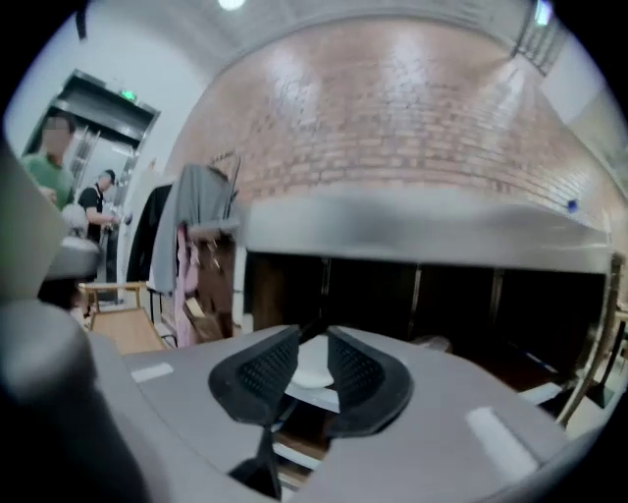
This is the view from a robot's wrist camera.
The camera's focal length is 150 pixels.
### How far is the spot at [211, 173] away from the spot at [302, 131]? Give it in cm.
58.1 centimetres.

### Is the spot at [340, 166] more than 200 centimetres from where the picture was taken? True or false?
False.

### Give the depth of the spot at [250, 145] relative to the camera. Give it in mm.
899 millimetres.

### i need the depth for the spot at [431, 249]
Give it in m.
0.119 metres.

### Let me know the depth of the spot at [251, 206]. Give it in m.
0.218 metres.

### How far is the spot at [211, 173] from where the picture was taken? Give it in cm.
57.5 centimetres.

